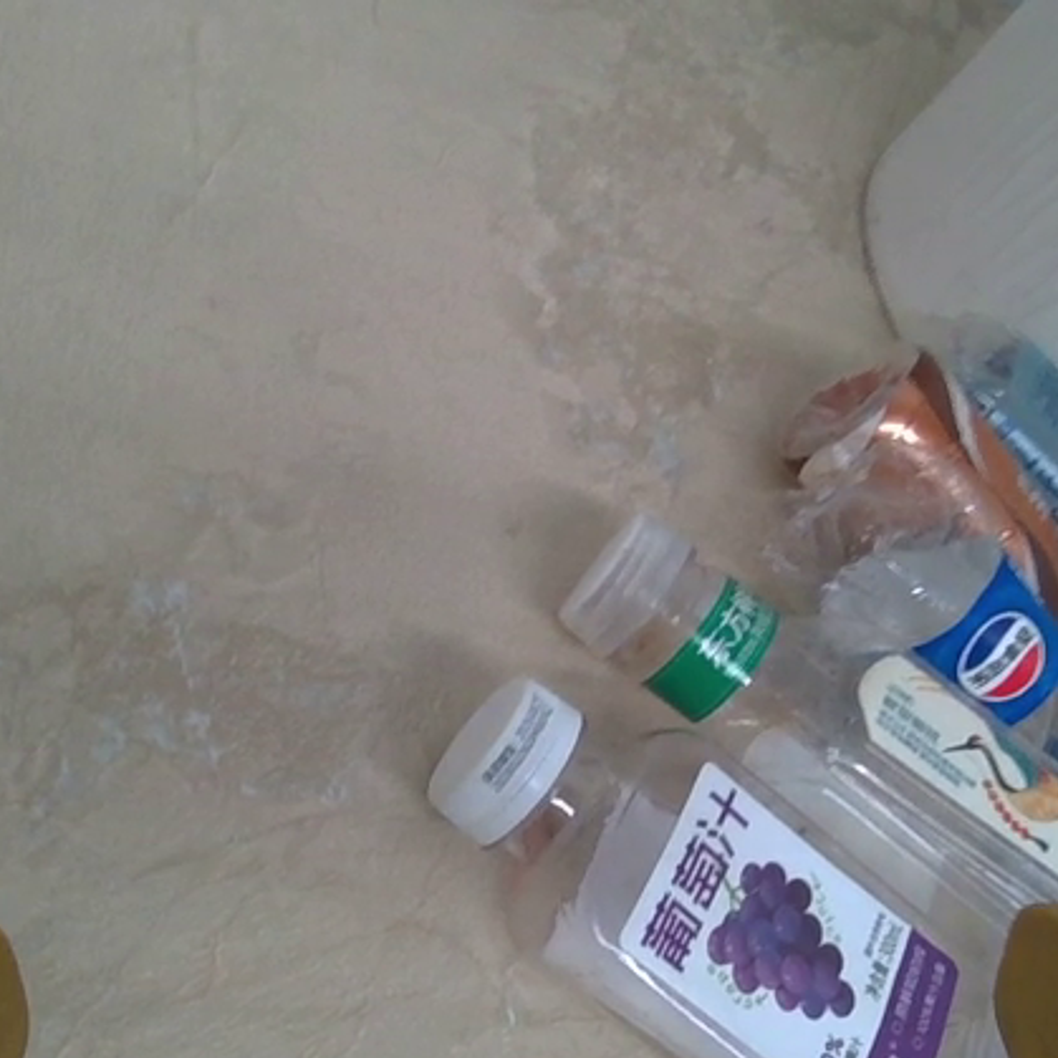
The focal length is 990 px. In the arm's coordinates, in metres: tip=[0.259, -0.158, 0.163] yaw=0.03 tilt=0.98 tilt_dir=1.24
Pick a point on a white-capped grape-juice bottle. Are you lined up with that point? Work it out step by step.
White-capped grape-juice bottle: at (756, 958)
Where the gripper would land if it went straight down: (185, 1009)
Gap right in the picture ≈ 0.123 m
Gap up in the picture ≈ 0.013 m
Picture right, in the arm's axes = (cos(yaw), sin(yaw)) = (cos(0.03), sin(0.03)) = (1.000, 0.030)
Picture up, in the arm's axes = (-sin(yaw), cos(yaw)) = (-0.030, 1.000)
Move = gap right × picture right + gap up × picture up = 0.123 × (1.000, 0.030) + 0.013 × (-0.030, 1.000) = (0.123, 0.017) m
Goal = tip + move = (0.259, -0.158) + (0.123, 0.017) = (0.382, -0.141) m
Distance to move = √(0.123² + 0.017²) = 0.124 m
Lined up (within 0.02 m)? 0.124 ≥ 0.02, so no
